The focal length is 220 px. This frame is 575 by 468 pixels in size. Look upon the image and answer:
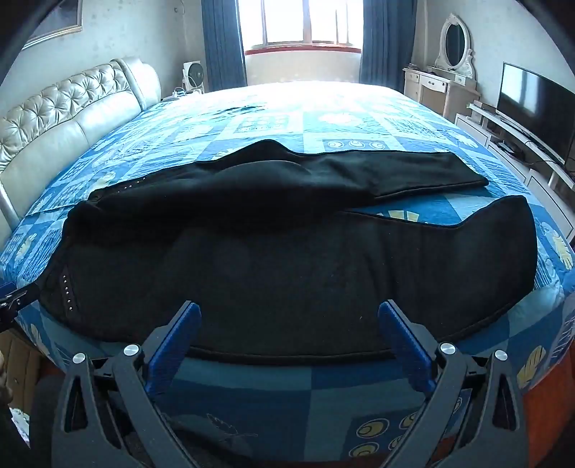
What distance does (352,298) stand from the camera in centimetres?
18.1

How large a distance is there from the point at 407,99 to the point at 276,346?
4.488 ft

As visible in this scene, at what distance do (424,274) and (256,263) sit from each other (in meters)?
0.169

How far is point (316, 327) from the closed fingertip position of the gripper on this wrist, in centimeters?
5.2

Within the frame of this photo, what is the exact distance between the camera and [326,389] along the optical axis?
0.138 metres

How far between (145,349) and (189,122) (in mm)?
840

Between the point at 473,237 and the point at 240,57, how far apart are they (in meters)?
3.087

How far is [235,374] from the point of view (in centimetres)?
14.6

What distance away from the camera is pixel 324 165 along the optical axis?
1.093 feet

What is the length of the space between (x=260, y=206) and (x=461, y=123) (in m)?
2.110

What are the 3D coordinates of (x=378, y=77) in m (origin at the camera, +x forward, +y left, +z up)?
(2.148, -1.184, 2.184)

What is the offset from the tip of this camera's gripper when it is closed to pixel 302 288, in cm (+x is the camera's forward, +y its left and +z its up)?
(6.1, -1.0, -0.5)

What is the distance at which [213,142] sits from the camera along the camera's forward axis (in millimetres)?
474

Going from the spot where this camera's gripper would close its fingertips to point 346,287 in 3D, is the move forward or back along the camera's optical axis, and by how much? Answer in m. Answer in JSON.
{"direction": "forward", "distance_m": 0.060}

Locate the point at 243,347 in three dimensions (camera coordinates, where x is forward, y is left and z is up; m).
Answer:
(0.154, 0.036, -0.082)

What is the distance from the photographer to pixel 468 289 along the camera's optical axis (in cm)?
17.2

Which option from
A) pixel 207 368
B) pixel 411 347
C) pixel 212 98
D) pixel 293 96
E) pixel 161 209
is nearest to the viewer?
pixel 411 347

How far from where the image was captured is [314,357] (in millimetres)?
149

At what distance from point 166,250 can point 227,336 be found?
125 millimetres

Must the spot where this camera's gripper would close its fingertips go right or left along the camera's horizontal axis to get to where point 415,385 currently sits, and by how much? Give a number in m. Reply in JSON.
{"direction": "right", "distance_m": 0.049}

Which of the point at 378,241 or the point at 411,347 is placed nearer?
the point at 411,347

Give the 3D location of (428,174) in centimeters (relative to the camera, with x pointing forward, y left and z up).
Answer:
(31.5, -24.0, 11.6)

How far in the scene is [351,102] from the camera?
0.730 meters

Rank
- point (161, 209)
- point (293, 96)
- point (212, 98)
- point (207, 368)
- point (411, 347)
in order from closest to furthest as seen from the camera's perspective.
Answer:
1. point (411, 347)
2. point (207, 368)
3. point (161, 209)
4. point (293, 96)
5. point (212, 98)

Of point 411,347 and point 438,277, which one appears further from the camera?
point 438,277

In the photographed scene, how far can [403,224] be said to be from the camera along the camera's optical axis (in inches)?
9.41

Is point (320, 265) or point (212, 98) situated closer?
point (320, 265)
